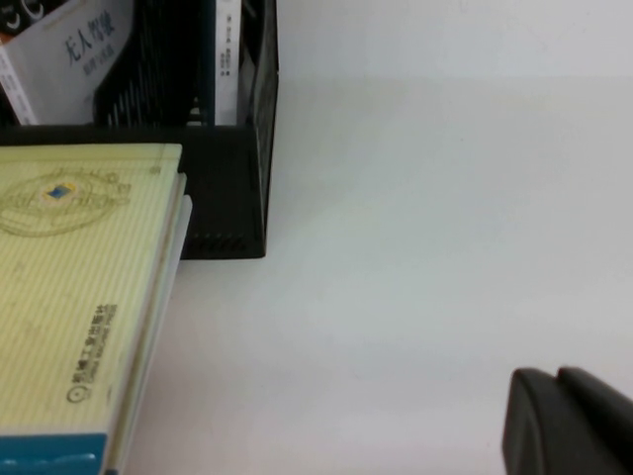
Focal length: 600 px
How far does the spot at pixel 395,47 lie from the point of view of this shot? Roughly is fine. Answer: About 57 cm.
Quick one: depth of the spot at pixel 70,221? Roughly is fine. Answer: It's roughly 27 cm from the lens.
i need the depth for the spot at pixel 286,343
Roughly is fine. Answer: Its depth is about 33 cm.
